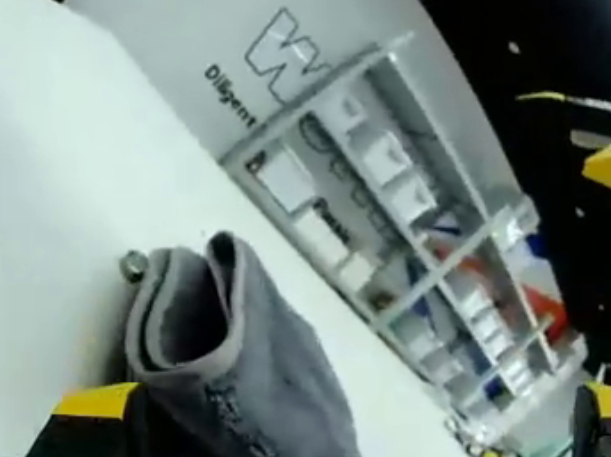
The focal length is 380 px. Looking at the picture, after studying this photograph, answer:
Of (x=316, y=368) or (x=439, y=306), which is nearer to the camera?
(x=316, y=368)

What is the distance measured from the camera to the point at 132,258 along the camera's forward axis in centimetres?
25.2

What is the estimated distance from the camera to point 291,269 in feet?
2.783

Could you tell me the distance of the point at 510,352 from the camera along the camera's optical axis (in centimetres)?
322.4

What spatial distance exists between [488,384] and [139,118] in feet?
15.792

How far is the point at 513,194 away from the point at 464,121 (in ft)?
2.528

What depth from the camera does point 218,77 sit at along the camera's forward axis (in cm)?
243.8

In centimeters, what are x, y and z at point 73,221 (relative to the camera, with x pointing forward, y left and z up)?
(22.1, 15.7, 0.4)

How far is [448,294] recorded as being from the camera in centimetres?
272.6

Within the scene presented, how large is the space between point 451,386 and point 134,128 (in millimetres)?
3884

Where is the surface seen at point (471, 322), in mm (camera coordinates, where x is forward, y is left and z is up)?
(2979, -1415, -828)

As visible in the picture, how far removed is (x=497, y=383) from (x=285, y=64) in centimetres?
436.3

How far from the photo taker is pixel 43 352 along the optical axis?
129 millimetres

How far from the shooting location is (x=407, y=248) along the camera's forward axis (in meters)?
3.221

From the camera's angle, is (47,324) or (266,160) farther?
(266,160)

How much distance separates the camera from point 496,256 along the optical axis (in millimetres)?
2878

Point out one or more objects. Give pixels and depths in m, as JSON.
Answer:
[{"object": "folded grey towel", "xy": [234, 386], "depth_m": 0.130}]
